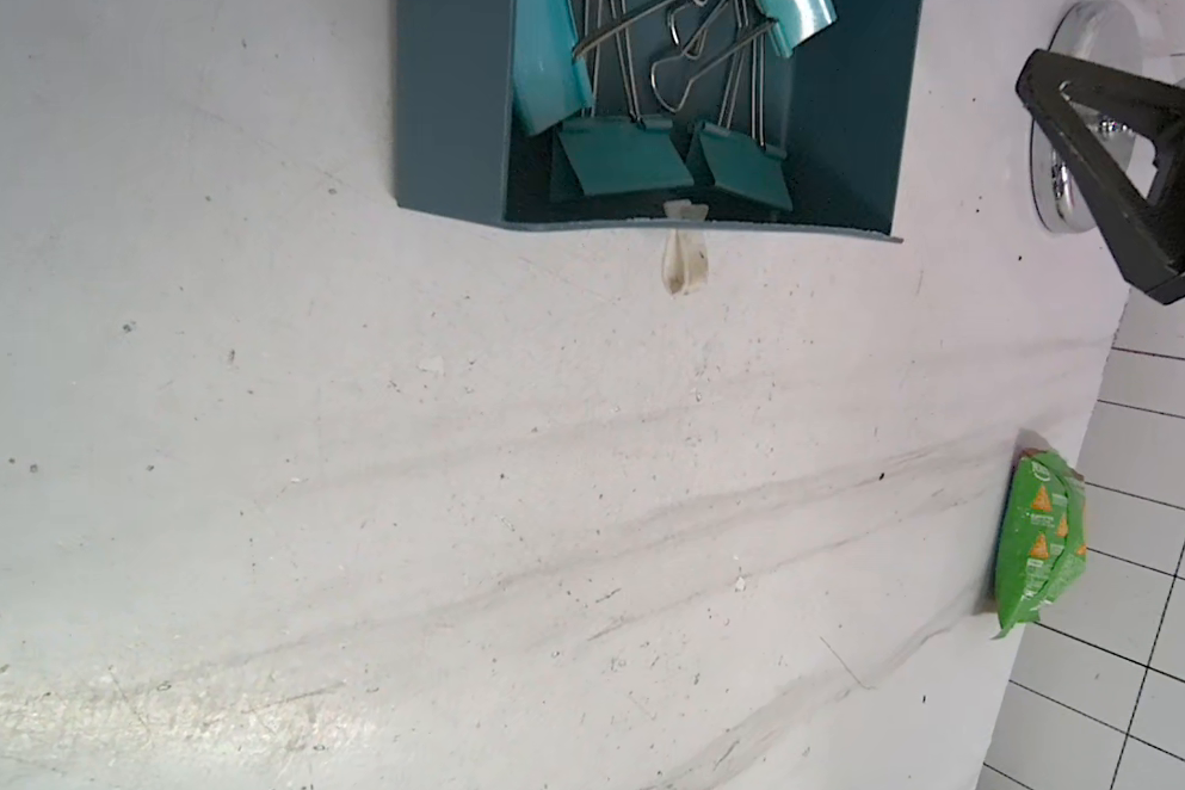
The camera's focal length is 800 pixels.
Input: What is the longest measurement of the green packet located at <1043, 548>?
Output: It's about 5.3 inches long.
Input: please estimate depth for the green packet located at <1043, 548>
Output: Its depth is about 24.9 inches.
